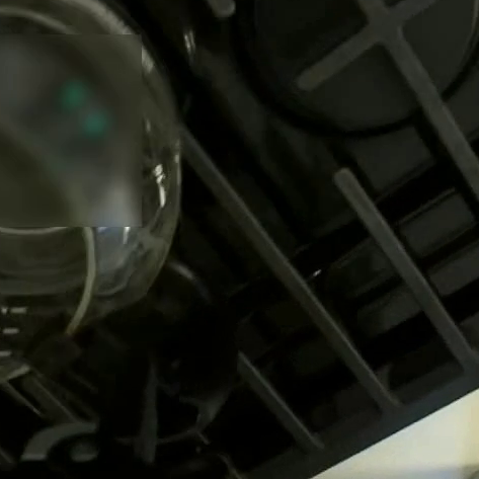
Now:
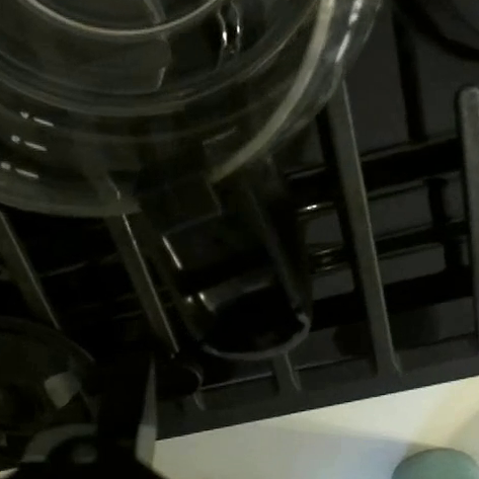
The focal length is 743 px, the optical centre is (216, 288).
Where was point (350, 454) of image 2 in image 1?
out of view
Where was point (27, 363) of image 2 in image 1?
out of view
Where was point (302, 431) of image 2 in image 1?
out of view
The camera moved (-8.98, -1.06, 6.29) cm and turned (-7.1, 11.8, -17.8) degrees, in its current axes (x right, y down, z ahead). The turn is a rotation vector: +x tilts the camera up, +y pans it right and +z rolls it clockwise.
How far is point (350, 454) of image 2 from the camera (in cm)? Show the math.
Same point in image 1: out of view, so can't triangulate
Depth ~ 44.1 cm
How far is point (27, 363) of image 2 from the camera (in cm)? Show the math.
Same point in image 1: out of view, so can't triangulate
Depth ~ 35.7 cm
